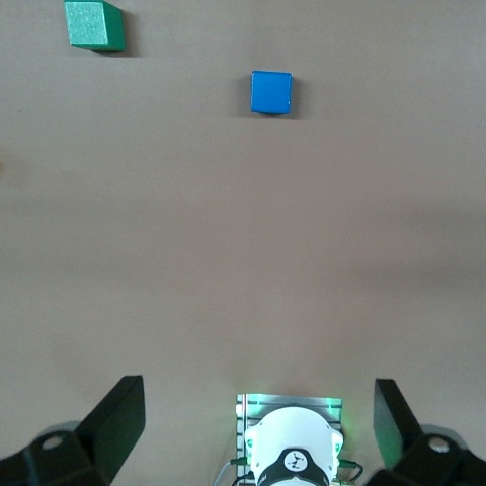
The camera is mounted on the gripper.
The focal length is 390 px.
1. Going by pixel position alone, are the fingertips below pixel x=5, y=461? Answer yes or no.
no
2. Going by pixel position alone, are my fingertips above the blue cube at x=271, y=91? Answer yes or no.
no
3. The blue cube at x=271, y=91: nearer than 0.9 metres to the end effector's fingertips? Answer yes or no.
yes
